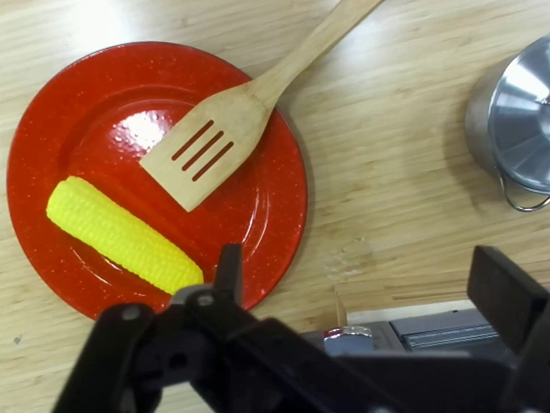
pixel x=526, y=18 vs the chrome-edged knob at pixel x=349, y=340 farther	pixel x=526, y=18
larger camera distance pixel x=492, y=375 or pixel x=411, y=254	pixel x=411, y=254
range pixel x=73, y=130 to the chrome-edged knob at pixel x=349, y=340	279 mm
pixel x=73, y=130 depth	358 mm
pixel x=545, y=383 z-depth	77 mm
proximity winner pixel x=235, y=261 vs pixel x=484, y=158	pixel x=235, y=261
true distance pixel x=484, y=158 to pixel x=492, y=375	297 mm
